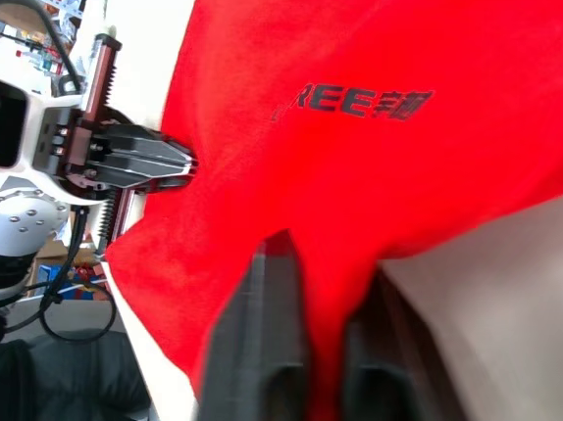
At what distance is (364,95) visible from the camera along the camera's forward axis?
0.098m

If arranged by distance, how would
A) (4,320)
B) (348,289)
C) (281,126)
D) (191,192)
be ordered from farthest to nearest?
1. (4,320)
2. (191,192)
3. (281,126)
4. (348,289)

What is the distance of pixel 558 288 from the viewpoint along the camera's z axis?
71mm

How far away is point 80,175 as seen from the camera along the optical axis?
19.8cm

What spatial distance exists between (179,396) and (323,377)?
126 mm

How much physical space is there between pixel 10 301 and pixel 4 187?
0.466 ft

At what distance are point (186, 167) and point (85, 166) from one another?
0.066 meters

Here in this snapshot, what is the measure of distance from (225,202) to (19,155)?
12.2 centimetres

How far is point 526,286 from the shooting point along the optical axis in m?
0.074

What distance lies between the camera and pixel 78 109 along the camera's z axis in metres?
0.192

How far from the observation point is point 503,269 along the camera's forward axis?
76 millimetres

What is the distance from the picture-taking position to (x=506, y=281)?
0.076 meters

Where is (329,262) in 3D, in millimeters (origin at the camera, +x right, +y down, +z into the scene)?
(9, 10, 71)

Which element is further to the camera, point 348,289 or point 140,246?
point 140,246

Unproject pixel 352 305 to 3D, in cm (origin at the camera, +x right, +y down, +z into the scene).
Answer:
(1.2, 1.6, 6.5)

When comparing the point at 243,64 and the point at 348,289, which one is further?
the point at 243,64

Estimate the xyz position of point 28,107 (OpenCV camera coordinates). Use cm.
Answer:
(-12.2, -5.0, 18.6)

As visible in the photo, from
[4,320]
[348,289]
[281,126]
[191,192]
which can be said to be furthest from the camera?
[4,320]

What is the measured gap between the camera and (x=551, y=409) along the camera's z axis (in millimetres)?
69

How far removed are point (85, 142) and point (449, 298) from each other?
181mm

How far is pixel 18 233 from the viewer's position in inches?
11.40

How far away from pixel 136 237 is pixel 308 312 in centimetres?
16.1

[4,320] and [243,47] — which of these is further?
[4,320]
